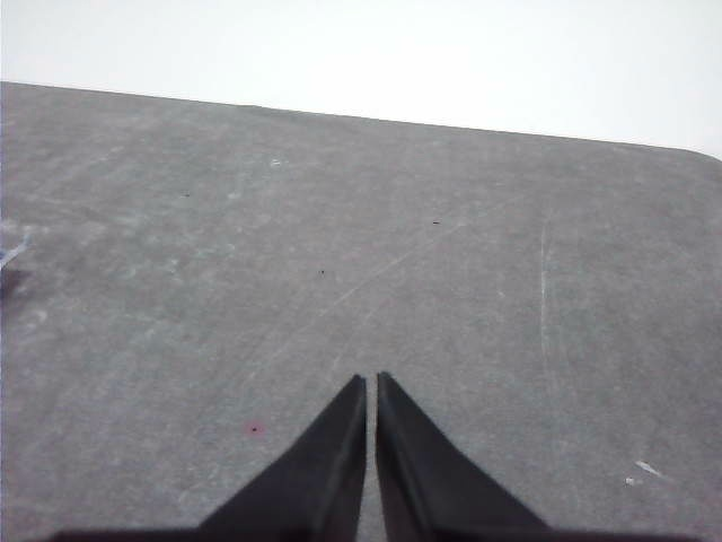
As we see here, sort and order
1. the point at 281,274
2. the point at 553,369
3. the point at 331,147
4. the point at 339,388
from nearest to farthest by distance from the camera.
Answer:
the point at 339,388
the point at 553,369
the point at 281,274
the point at 331,147

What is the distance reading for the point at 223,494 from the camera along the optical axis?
0.732ft

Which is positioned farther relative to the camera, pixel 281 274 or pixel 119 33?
pixel 119 33

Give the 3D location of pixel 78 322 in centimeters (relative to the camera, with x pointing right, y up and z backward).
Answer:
(-17.6, -3.2, -30.9)

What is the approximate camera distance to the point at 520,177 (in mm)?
560

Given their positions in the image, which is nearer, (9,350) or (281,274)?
(9,350)

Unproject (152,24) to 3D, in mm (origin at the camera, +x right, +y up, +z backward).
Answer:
(-280, 315, -660)

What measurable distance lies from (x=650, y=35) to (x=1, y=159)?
0.725 metres

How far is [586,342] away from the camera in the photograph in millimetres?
328

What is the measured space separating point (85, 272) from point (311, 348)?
0.566ft

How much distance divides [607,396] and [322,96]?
0.540 m

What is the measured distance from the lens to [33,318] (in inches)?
12.11

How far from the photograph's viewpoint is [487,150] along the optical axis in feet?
2.049

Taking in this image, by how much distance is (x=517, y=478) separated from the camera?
24.1 cm

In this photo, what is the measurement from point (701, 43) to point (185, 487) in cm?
71.7

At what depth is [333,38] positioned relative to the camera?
65.1cm

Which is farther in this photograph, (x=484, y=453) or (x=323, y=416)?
(x=484, y=453)

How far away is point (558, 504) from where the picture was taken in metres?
0.231

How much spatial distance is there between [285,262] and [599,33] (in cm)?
50.1

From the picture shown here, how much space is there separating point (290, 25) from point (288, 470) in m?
0.666

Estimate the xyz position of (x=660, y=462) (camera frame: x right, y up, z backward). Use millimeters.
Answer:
(144, -96, -254)

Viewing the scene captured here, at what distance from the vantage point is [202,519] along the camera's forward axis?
0.213 meters

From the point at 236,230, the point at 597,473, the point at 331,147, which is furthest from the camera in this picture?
the point at 331,147
